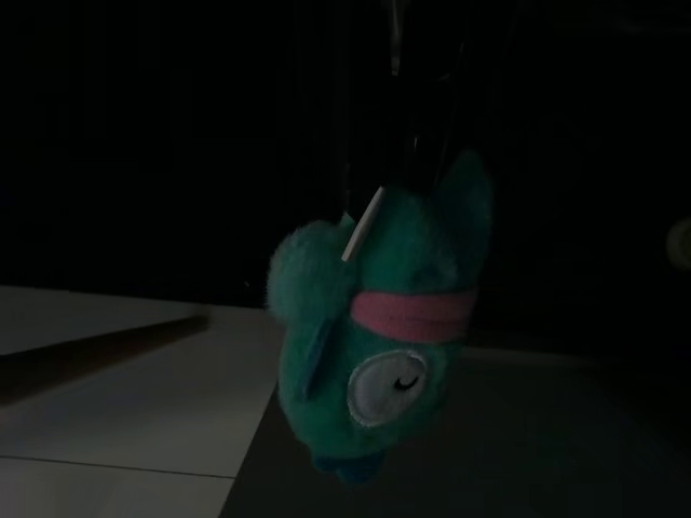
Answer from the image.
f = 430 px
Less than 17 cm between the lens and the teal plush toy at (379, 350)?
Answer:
Yes
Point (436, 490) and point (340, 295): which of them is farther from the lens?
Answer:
point (436, 490)
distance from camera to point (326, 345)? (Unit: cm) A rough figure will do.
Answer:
10
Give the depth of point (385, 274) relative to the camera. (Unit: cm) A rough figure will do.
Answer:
9
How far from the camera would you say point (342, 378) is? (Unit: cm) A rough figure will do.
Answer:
10
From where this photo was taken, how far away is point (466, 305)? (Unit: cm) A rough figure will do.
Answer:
10
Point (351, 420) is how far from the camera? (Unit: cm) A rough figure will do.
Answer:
11
